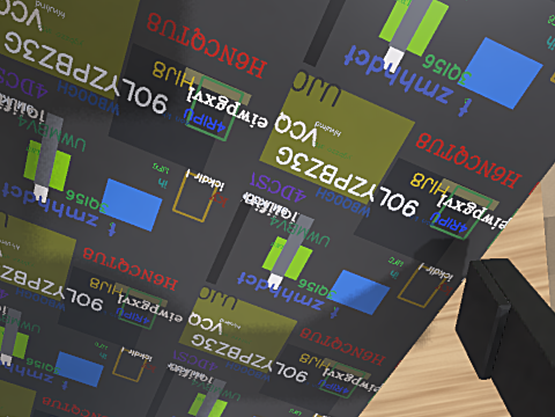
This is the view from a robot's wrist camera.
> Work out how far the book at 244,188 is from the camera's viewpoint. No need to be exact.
Approximately 11 centimetres
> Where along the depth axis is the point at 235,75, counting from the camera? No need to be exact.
Approximately 10 centimetres
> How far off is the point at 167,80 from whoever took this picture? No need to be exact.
Approximately 10 centimetres
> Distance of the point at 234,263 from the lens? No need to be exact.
Approximately 12 centimetres
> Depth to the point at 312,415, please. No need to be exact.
Approximately 14 centimetres
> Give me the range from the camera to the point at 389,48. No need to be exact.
Approximately 9 centimetres
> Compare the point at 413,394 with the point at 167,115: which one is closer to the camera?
The point at 167,115
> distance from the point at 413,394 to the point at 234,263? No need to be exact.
Approximately 9 centimetres
